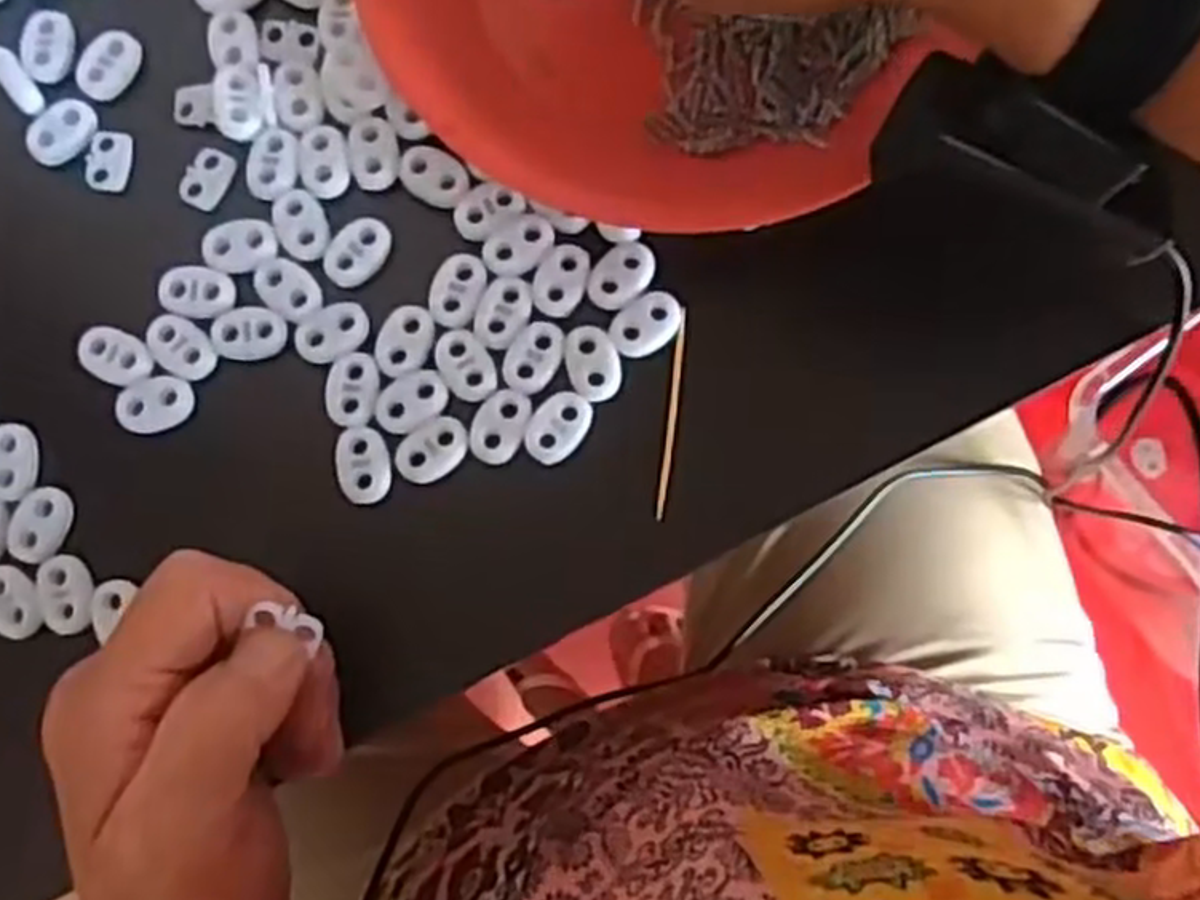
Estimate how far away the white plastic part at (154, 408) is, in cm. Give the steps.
Opposite edges: (115, 404), (195, 404)
Physical size ≈ 2.4 cm
Size in pixels = 195 - 115 = 80 px
Focal length ≈ 1120 px
Distance from the camera = focal length · physical size / size in pixels = 1120 · 2.4 / 80 = 33.6 cm
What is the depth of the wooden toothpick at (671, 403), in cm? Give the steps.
Opposite edges: (685, 314), (658, 523)
Physical size ≈ 6.2 cm
Size in pixels = √((685 - 658)² + (523 - 314)²) = 211 px
Distance from the camera = focal length · physical size / size in pixels = 1120 · 6.2 / 211 = 32.9 cm
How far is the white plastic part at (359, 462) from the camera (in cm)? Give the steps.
Opposite edges: (363, 428), (363, 506)
Physical size ≈ 2.3 cm
Size in pixels = 506 - 428 = 78 px
Distance from the camera = focal length · physical size / size in pixels = 1120 · 2.3 / 78 = 33.0 cm
